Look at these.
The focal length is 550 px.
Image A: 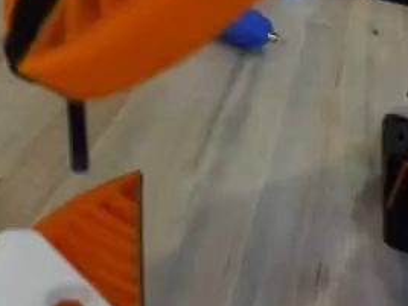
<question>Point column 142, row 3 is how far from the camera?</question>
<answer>Maybe 10.9 centimeters.</answer>
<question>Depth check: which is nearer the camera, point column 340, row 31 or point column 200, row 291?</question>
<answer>Point column 200, row 291.</answer>
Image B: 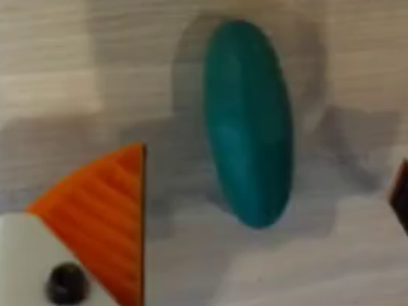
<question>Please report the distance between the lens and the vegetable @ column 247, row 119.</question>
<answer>The camera is 21.0 centimeters from the vegetable @ column 247, row 119.</answer>
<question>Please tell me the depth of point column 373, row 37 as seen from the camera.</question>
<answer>It's about 24.7 centimeters away.</answer>
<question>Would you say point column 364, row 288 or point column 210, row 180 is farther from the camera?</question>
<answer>My answer is point column 364, row 288.</answer>
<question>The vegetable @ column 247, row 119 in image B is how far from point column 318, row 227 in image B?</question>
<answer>That's roughly 9.1 centimeters.</answer>
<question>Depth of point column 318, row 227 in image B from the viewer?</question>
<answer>About 27.7 centimeters from the camera.</answer>
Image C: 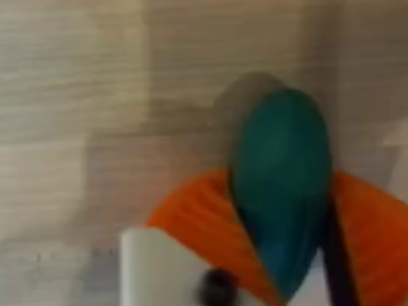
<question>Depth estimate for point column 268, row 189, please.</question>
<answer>Depth: 18.1 centimeters.</answer>
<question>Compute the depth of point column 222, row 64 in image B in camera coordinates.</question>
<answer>It's about 20.7 centimeters away.</answer>
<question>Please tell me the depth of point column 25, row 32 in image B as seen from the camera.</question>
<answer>About 19.9 centimeters.</answer>
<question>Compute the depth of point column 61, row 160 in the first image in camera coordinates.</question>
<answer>Estimated at 43.8 centimeters.</answer>
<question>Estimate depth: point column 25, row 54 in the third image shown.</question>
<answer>Approximately 16.0 centimeters.</answer>
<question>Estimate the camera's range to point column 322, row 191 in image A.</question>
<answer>About 47.9 centimeters.</answer>
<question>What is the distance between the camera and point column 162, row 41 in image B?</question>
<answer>Roughly 21.8 centimeters from the viewpoint.</answer>
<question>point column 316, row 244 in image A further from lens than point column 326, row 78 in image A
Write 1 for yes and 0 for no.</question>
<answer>0</answer>
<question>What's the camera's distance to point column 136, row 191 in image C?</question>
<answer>19.3 centimeters from the camera.</answer>
